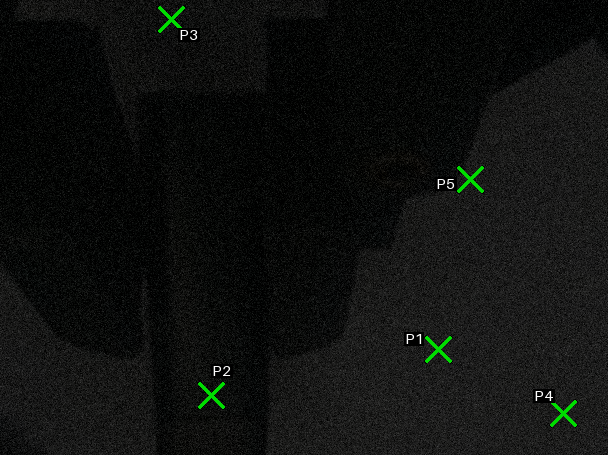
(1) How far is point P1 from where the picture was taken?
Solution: ~0.143 m
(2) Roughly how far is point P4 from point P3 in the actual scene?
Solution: ~0.103 m
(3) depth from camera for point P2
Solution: ~0.107 m
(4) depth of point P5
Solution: ~0.136 m
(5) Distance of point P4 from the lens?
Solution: ~0.151 m
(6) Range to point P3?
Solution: ~0.121 m
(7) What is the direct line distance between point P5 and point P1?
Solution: ~0.032 m
